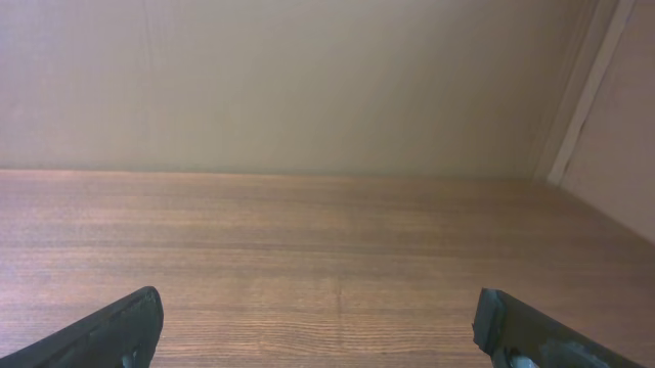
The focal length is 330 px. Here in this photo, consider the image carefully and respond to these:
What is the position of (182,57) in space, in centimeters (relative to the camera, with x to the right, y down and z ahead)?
(-23.3, -20.7, 54.3)

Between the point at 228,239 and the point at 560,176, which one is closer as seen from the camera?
the point at 228,239

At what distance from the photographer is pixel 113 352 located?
0.073 m

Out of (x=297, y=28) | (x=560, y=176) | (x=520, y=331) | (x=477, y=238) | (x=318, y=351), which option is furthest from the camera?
(x=560, y=176)

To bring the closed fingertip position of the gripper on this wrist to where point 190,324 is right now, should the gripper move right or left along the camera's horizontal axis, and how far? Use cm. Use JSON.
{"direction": "left", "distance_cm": 12.4}

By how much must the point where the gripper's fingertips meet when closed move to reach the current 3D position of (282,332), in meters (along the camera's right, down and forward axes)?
(-0.038, 0.103, 0.210)

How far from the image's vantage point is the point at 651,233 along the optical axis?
489mm

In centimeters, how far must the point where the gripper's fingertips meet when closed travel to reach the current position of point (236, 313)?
26.0

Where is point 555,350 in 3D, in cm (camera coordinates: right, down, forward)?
(4.7, 3.4, 6.6)

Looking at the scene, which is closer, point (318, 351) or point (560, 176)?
point (318, 351)

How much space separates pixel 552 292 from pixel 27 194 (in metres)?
0.739

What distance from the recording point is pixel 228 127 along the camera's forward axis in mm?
597

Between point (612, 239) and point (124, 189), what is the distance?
0.755 metres

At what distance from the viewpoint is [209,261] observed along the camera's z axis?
39.2 centimetres

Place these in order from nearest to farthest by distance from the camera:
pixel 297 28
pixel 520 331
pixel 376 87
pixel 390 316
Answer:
pixel 520 331 < pixel 390 316 < pixel 297 28 < pixel 376 87

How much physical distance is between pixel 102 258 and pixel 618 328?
0.560 meters

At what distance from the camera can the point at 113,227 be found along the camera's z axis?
442 mm

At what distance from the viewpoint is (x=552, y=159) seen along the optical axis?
0.671 meters

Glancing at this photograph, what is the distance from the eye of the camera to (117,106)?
1.865 ft

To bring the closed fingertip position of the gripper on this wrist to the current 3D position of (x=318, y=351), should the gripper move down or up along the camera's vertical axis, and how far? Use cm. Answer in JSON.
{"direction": "down", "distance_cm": 11.2}

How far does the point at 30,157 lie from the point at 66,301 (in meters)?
0.418

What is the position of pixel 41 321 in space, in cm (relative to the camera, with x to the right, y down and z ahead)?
(-25.9, 12.7, 30.1)

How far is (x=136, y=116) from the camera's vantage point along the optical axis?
0.576 metres

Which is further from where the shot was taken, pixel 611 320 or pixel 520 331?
pixel 611 320

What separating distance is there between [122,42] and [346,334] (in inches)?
21.63

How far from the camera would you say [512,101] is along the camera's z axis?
614mm

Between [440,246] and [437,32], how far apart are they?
1.179ft
